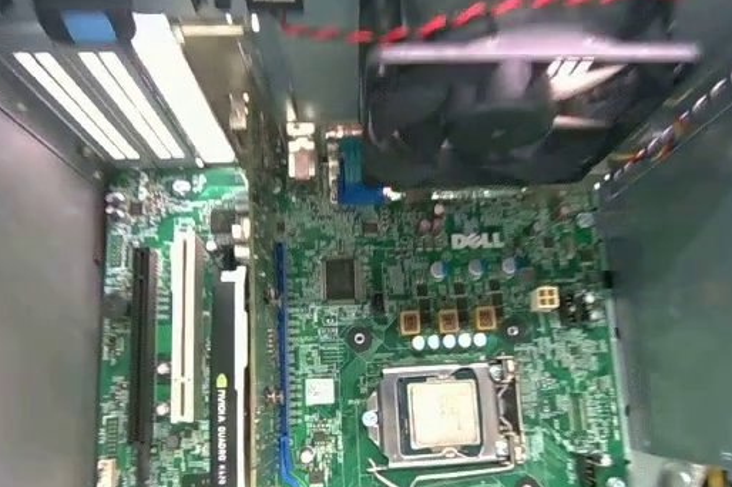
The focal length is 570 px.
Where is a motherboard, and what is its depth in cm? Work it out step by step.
Pixel: (335, 349)
Edges: (101, 400), (610, 335)
Size in the image = sqrt((610 - 101)^2 + (400 - 335)^2) = 513 px
Physical size ≈ 24.5 cm
Depth = focal length * physical size / size in the image = 570 * 24.5 / 513 = 27.2 cm
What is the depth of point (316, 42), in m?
0.189
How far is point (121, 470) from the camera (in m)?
0.249
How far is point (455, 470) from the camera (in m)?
0.263
